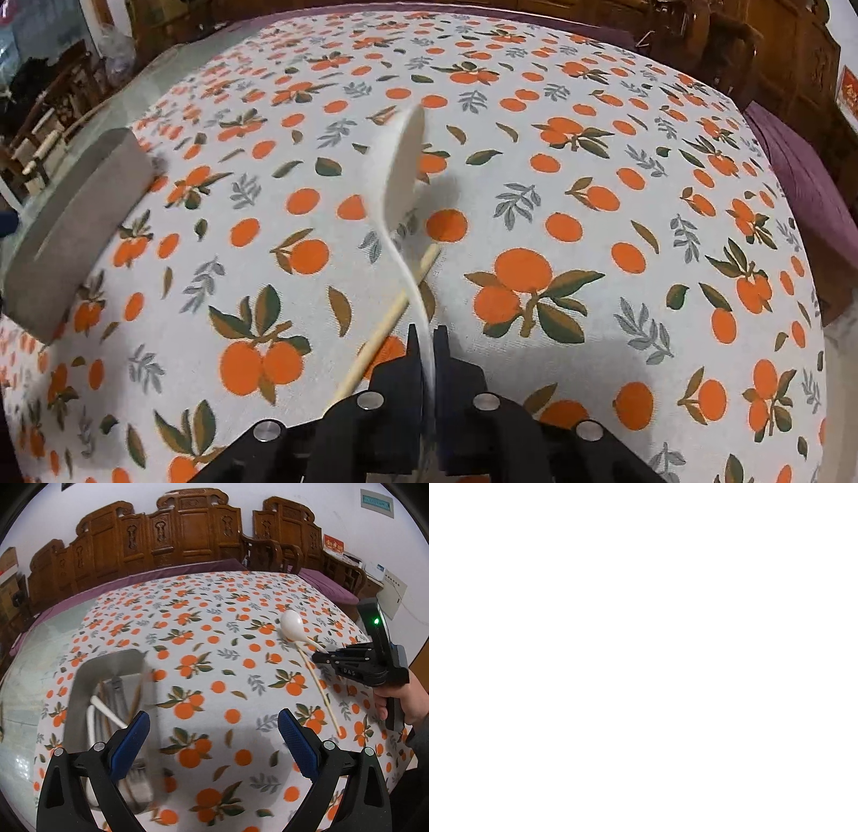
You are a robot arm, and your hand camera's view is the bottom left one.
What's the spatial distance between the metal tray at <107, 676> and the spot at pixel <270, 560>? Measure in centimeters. About 84.2 cm
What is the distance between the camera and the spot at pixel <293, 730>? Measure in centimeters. About 8.7 cm
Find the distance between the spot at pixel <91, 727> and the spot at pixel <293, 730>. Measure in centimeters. About 25.0 cm
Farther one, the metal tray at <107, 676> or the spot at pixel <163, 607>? The spot at pixel <163, 607>
